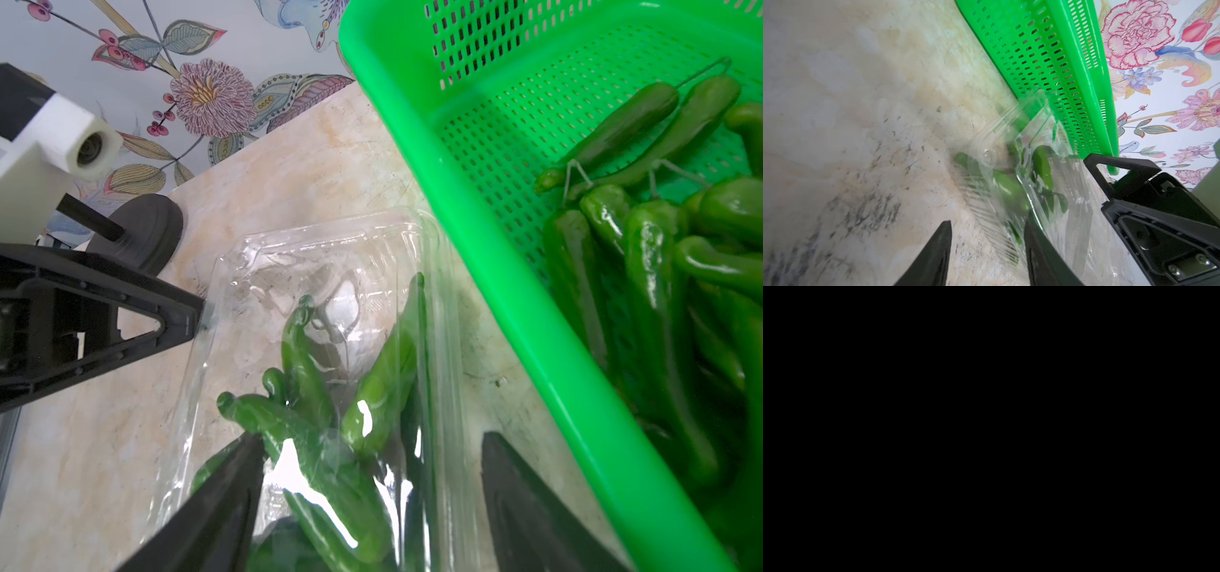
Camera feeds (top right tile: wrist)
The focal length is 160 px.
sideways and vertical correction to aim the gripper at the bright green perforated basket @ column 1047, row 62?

61 mm to the right and 80 mm up.

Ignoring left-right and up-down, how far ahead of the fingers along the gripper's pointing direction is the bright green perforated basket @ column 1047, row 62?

121 mm.

